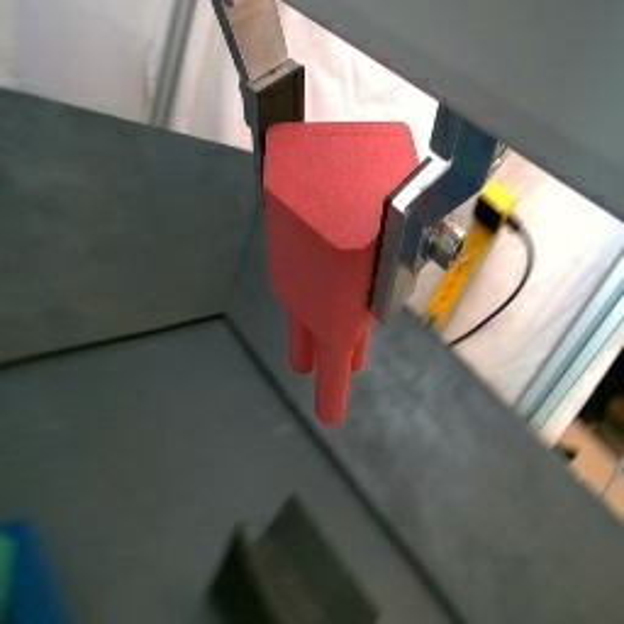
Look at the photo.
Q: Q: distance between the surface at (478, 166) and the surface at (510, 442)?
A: 497mm
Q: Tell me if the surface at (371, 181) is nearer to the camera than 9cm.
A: No
